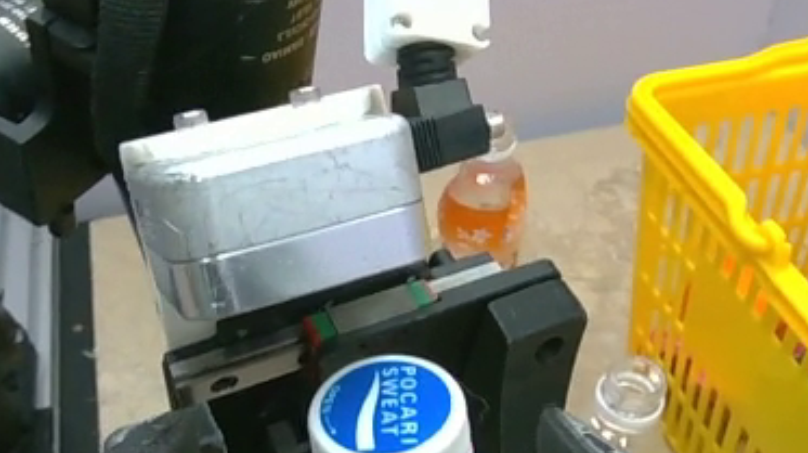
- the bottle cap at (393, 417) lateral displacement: right by 0.2 inches
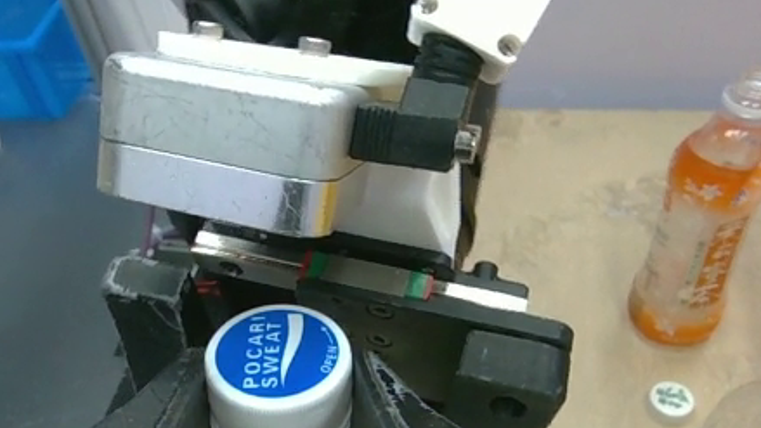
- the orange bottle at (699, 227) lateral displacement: right by 10.2 inches
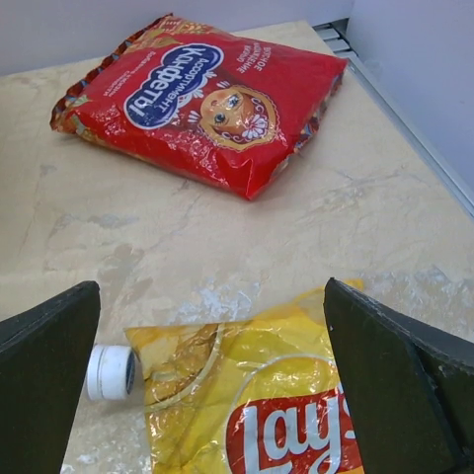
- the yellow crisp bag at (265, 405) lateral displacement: right by 1.1 inches
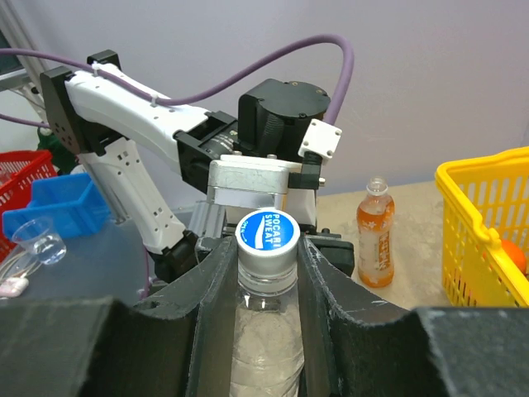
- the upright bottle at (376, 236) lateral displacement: right by 6.5 inches
